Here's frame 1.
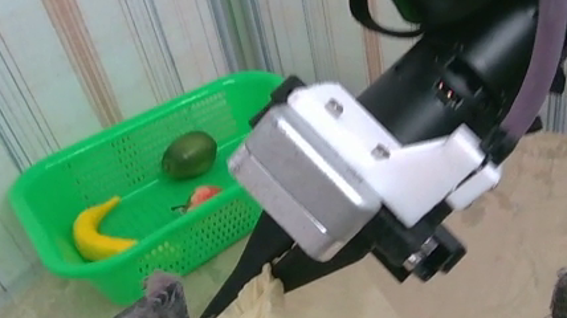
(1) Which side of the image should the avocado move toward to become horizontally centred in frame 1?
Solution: right
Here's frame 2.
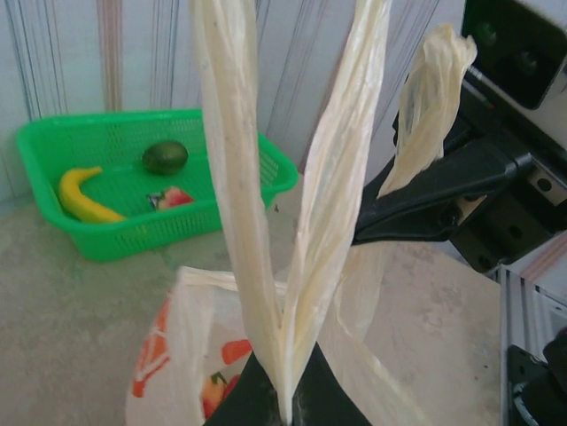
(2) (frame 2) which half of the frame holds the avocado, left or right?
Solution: left
